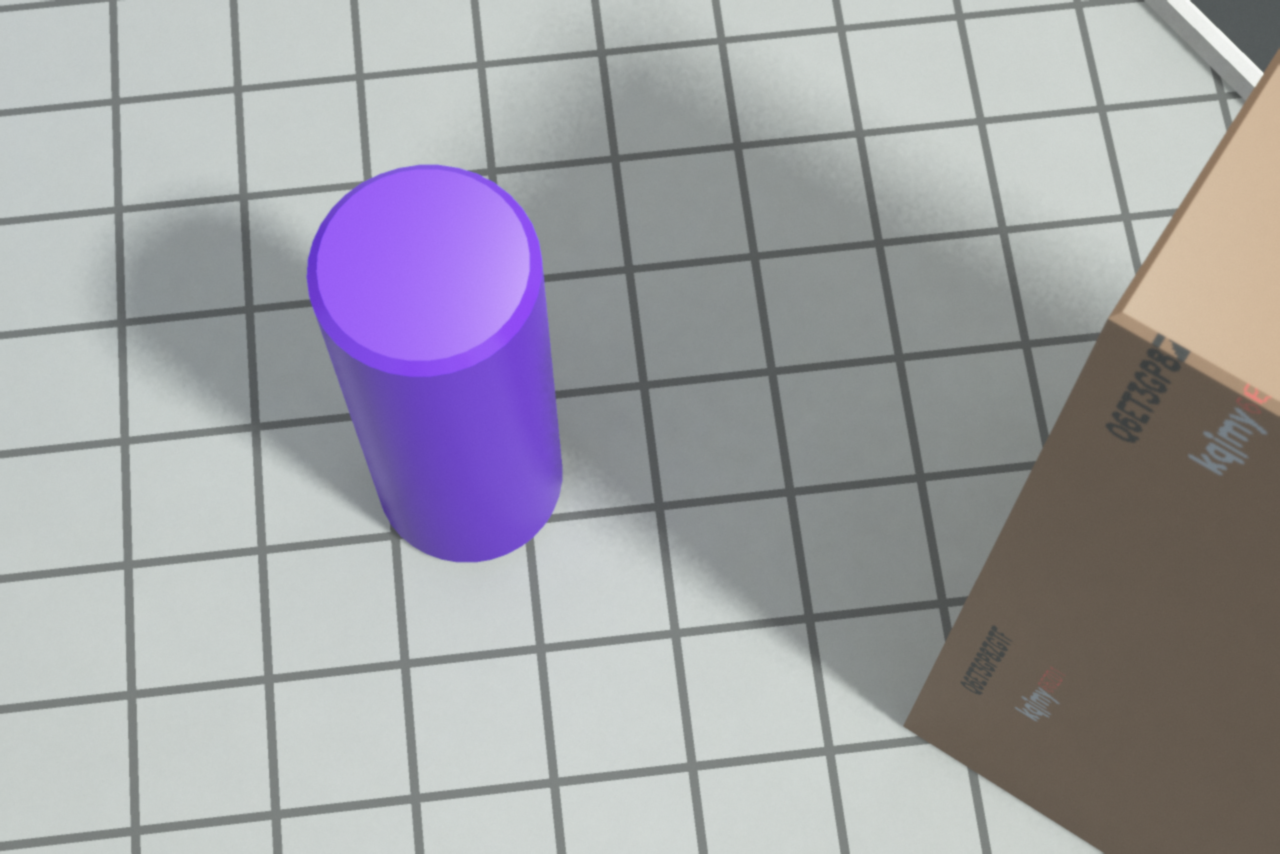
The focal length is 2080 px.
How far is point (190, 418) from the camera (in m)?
0.336
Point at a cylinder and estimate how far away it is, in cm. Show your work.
Pixel: (443, 356)
Edge pixels: (344, 398), (548, 327)
Size in the image = √((548 - 344)² + (398 - 327)²) = 216 px
Actual size ≈ 2.9 cm
Depth = focal length × actual size / size in the image = 2080 × 2.9 / 216 = 27.9 cm
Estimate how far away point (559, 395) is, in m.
0.337
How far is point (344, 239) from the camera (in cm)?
26.1
